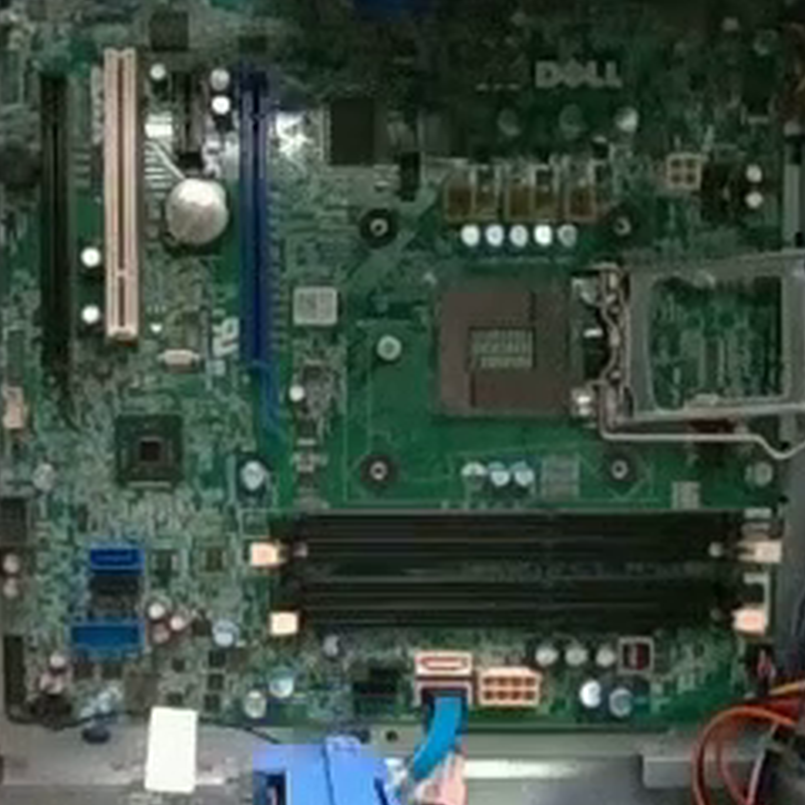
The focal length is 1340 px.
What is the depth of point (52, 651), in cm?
42.5
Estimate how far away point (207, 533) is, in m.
0.421
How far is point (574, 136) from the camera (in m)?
0.409
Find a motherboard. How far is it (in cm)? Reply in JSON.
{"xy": [412, 338], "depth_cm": 41.6}
